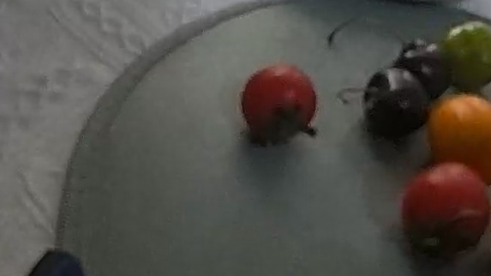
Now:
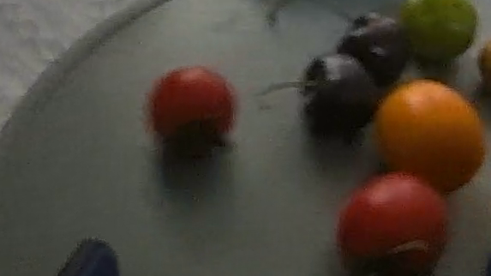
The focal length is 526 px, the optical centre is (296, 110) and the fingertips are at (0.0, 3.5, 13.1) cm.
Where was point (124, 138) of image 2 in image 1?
[212, 121]
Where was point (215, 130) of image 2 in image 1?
[301, 117]
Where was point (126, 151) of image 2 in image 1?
[215, 131]
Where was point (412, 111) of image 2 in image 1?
[458, 117]
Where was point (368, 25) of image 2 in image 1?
[416, 49]
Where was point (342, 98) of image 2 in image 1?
[400, 103]
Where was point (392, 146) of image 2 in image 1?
[442, 144]
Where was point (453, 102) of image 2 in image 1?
out of view
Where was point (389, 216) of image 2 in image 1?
[448, 192]
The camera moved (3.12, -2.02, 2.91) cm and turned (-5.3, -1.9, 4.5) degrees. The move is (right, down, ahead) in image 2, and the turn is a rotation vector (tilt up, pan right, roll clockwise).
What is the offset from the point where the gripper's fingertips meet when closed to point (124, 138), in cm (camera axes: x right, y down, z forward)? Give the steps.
Match in image 1: (212, 121)
Lens distortion: small
Without the rotation = (212, 121) rotated by (5.3, 1.9, -4.5) degrees = (229, 78)
Parallax in x = 229 - 124 = 105 px
Pixels from centre = 229 - 296 = -67 px
Depth = (focal length * move right - pixels from centre * move ahead) / parallax = (526 * 3.12 - (-67) * 2.91) / 105 = (1641.12 - (-194.97)) / 105 = 1836.09 / 105 = 17.5 cm
Right of the camera: about -5.9 cm
Down from the camera: about 1.0 cm
Offset = (right, down, depth) - fingertips = (-5.9, 1.0, 17.5) - (0.0, 3.5, 13.1) = (-5.9, -2.5, 4.4) cm
Between the fingers? no
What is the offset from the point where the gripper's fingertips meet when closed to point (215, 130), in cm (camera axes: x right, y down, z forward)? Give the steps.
Match in image 1: (301, 117)
Lens distortion: small
Without the rotation = (301, 117) rotated by (5.3, 1.9, -4.5) degrees = (317, 67)
Parallax in x = 317 - 215 = 102 px
Pixels from centre = 317 - 296 = 21 px
Depth = (focal length * move right - pixels from centre * move ahead) / parallax = (526 * 3.12 - 21 * 2.91) / 102 = (1641.12 - 61.11) / 102 = 1580.01 / 102 = 15.5 cm
Right of the camera = (x - centre x) * depth / focal length = (215 - 296) * 15.5 / 526 = -2.4 cm
Down from the camera = (y - centre y) * depth / focal length = (130 - 110) * 15.5 / 526 = 0.6 cm
Offset = (right, down, depth) - fingertips = (-2.4, 0.6, 15.5) - (0.0, 3.5, 13.1) = (-2.4, -2.9, 2.4) cm
Between the fingers? no
